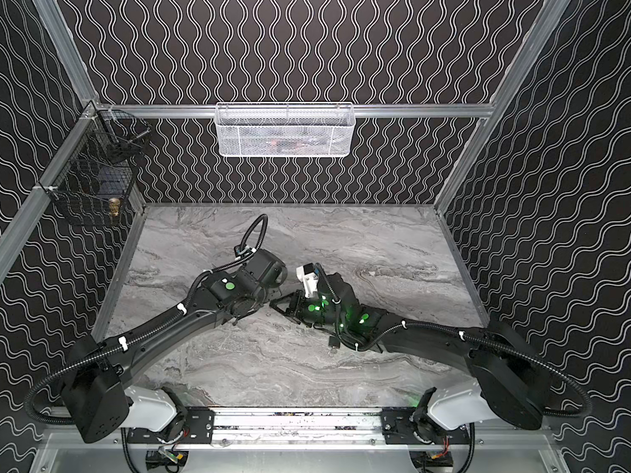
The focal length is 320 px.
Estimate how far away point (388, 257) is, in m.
1.076
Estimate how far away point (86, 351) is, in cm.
42.3
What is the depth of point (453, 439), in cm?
73.8
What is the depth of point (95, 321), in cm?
97.5
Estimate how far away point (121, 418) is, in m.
0.454
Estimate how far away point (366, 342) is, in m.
0.617
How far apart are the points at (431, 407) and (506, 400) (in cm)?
22.8
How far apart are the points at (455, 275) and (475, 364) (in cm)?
65.3
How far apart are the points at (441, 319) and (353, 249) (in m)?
0.341
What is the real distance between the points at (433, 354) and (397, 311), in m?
0.453
